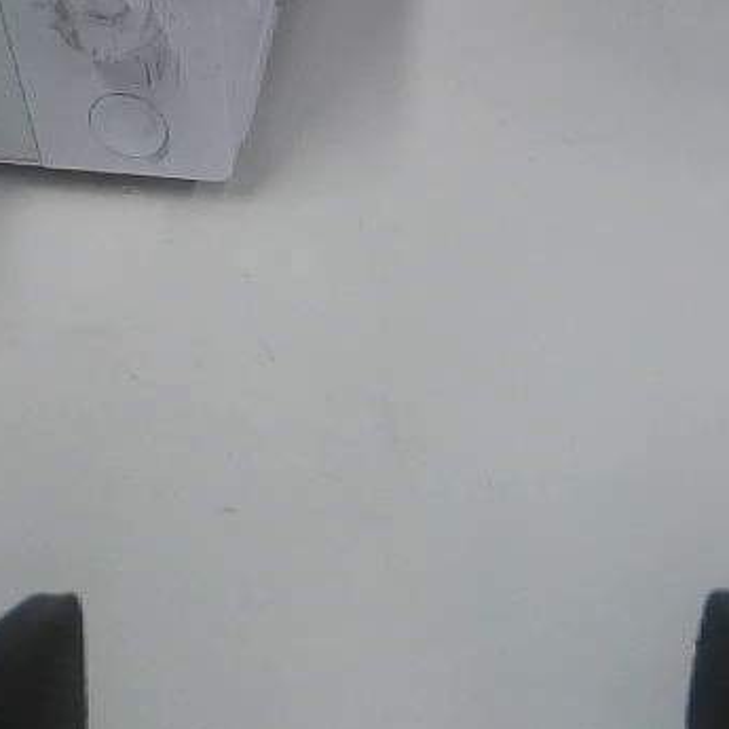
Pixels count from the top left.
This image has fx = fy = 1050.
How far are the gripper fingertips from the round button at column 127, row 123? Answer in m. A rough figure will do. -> ~0.42 meters.
